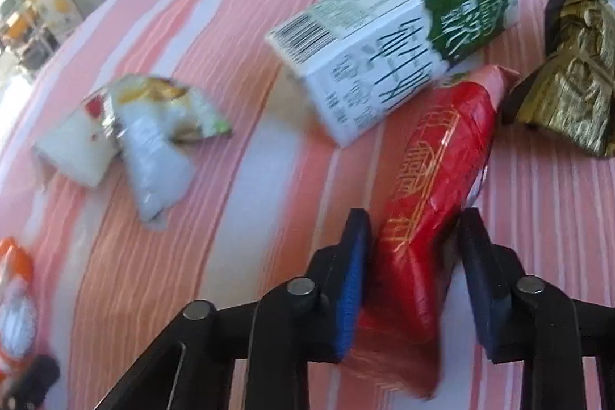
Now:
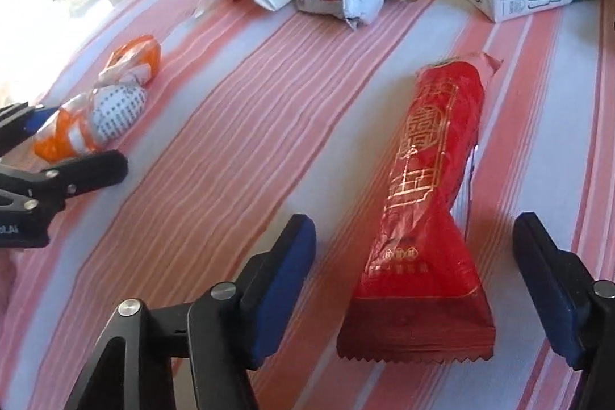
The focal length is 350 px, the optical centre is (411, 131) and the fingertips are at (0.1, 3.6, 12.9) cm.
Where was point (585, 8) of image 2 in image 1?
[464, 70]
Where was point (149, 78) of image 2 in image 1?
[26, 285]
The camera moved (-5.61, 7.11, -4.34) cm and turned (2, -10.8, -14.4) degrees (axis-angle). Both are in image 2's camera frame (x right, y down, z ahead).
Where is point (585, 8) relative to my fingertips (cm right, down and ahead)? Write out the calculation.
Same point in image 1: (464, 70)
Lens distortion: too large to triangulate
Depth by eye ≈ 20.0 cm
Right of the camera ≈ 11.5 cm
Down from the camera ≈ -8.1 cm
From the fingertips = (right, down, depth) - fingertips = (11.5, -8.1, 20.0) - (0.1, 3.6, 12.9) = (11.4, -11.7, 7.1) cm
Between the fingers? no
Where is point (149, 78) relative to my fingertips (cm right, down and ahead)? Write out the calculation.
Same point in image 1: (26, 285)
Lens distortion: too large to triangulate
Depth by eye ≈ 17.5 cm
Right of the camera ≈ -16.7 cm
Down from the camera ≈ -3.4 cm
From the fingertips = (right, down, depth) - fingertips = (-16.7, -3.4, 17.5) - (0.1, 3.6, 12.9) = (-16.8, -7.0, 4.6) cm
Between the fingers? no
